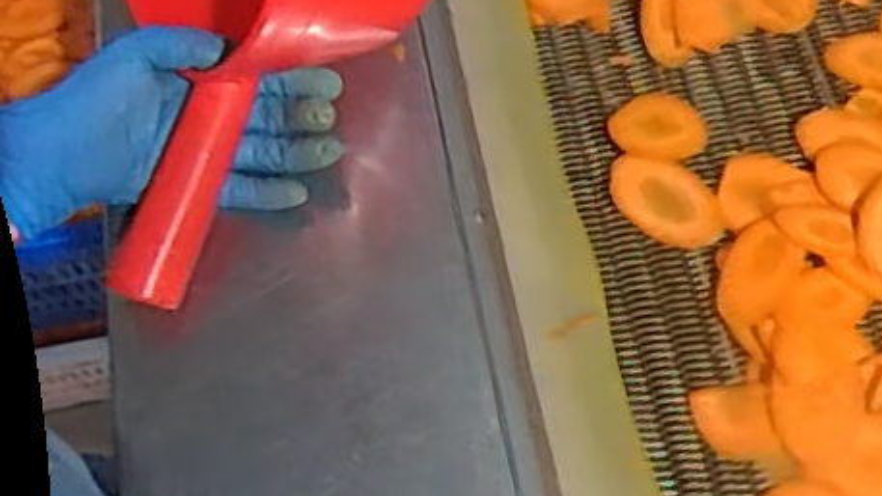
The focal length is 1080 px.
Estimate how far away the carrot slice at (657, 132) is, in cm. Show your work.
Edges: (607, 121), (708, 137)
Actual size ≈ 6.2 cm
Size in the image = √((708 − 607)² + (137 − 121)²) = 102 px
Distance = focal length × actual size / size in the image = 1080 × 6.2 / 102 = 65.6 cm
